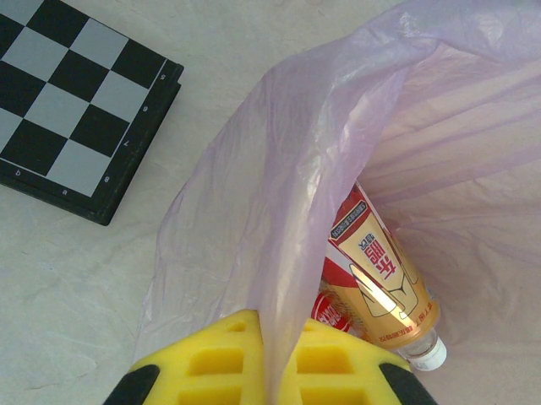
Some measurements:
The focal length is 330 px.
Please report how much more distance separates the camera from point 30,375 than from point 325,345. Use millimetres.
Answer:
229
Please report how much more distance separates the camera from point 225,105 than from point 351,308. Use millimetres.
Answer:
163
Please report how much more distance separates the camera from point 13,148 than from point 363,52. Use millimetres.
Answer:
187
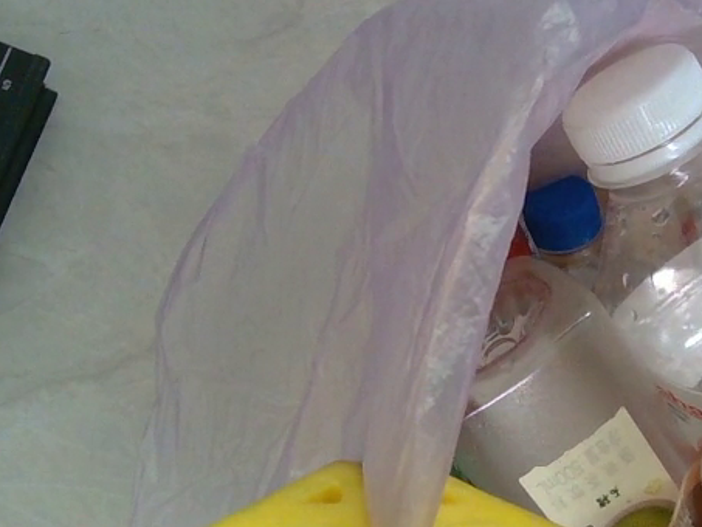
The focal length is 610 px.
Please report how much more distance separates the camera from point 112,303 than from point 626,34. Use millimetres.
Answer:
220
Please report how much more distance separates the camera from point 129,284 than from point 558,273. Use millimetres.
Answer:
193
